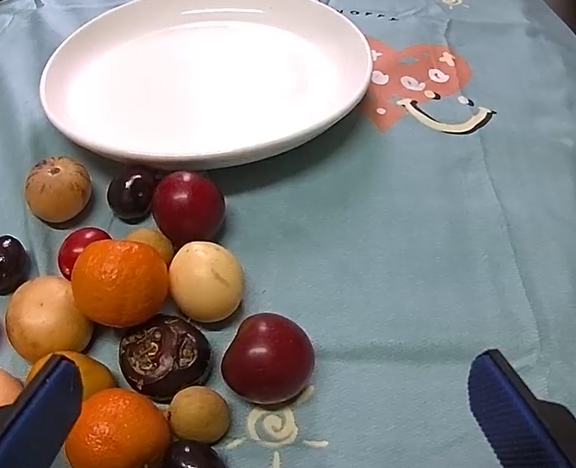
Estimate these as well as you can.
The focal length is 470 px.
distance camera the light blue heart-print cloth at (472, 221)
about 27.6 cm
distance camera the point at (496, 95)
about 35.9 cm
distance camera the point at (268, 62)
about 36.9 cm
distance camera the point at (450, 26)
about 42.8 cm
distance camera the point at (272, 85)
about 34.9 cm
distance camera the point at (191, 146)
about 30.5 cm
